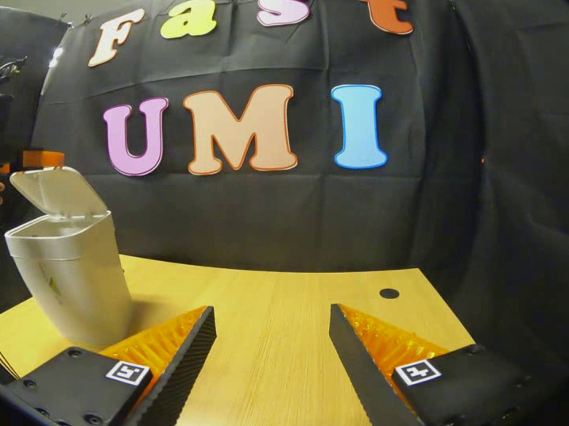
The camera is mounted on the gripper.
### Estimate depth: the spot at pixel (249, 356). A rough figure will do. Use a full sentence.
Along the camera's viewing axis, the spot at pixel (249, 356) is 40 cm out.

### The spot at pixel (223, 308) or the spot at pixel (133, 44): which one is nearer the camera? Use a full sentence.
Looking at the spot at pixel (223, 308) and the spot at pixel (133, 44), the camera sits closer to the spot at pixel (223, 308).

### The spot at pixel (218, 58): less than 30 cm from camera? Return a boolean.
False

